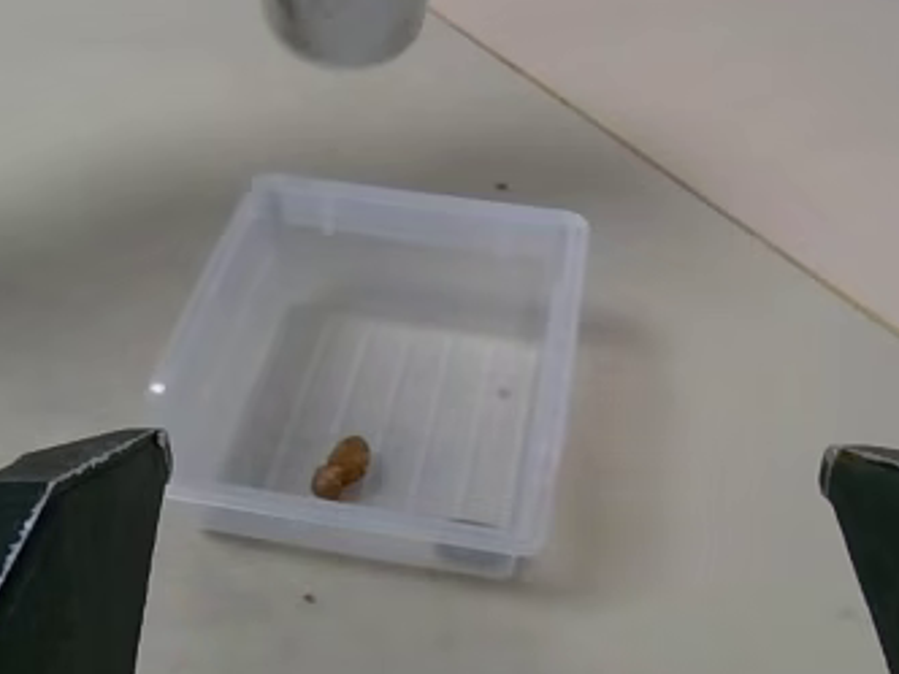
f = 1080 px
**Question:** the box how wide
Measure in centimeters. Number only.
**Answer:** 10.4

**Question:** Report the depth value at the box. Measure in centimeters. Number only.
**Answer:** 33.1

